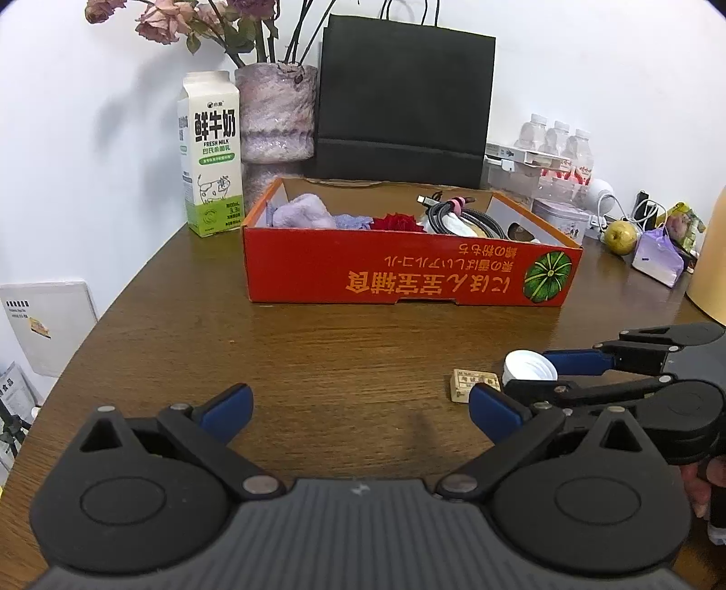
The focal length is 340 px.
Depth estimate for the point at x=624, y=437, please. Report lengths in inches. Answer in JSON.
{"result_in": 2.7}

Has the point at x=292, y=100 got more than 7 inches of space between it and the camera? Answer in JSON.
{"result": true}

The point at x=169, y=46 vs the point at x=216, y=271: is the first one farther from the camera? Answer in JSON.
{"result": true}

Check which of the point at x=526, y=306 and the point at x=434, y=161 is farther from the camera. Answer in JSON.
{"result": "point at x=434, y=161"}

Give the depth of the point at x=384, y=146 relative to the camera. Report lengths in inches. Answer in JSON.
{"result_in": 17.7}

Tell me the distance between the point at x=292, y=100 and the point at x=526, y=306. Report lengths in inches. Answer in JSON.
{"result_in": 15.3}

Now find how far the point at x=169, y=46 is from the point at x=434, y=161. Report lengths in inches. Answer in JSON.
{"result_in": 20.2}

